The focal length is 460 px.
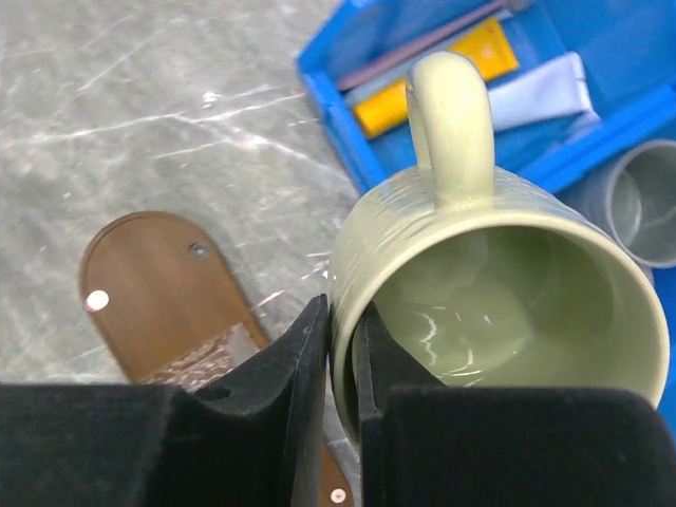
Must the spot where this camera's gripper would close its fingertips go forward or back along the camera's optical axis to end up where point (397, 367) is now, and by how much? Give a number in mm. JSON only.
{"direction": "back", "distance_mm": 61}

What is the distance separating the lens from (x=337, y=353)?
0.123m

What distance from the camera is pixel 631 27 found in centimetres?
32.4

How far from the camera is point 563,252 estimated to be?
0.159 meters

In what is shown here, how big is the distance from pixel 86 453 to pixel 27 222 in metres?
0.393

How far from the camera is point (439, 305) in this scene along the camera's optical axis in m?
0.187

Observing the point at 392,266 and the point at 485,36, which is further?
the point at 485,36

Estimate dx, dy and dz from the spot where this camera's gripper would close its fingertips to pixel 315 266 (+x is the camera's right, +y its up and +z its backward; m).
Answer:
(-0.020, 0.007, -0.230)

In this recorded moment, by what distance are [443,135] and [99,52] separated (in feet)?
1.127

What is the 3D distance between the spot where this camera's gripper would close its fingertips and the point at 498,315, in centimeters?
7.2

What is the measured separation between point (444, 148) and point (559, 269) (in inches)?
3.14

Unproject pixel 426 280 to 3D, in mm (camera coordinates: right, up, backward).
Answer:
(36, -11, -187)

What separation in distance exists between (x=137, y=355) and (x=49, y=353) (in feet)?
0.256

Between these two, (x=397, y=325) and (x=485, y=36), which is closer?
(x=397, y=325)

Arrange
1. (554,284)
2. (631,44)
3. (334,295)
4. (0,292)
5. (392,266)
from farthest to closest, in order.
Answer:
(0,292), (631,44), (554,284), (334,295), (392,266)

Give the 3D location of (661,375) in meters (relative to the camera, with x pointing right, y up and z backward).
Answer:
(0.090, -0.034, -0.122)

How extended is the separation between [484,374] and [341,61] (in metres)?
0.249

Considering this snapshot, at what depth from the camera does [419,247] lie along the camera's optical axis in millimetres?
113

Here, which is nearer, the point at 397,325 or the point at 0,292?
the point at 397,325

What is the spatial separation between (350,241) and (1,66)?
35.0 centimetres

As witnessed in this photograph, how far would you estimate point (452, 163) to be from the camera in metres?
0.116

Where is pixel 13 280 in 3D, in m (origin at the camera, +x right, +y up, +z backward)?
(-0.246, -0.020, -0.357)

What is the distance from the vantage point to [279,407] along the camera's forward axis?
0.226ft

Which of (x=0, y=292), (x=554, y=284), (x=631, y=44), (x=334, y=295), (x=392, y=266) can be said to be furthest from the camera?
(x=0, y=292)

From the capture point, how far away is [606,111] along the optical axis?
0.376m

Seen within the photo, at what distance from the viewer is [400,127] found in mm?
377

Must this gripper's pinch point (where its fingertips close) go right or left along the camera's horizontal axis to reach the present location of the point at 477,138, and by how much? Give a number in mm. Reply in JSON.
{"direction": "right", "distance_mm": 33}
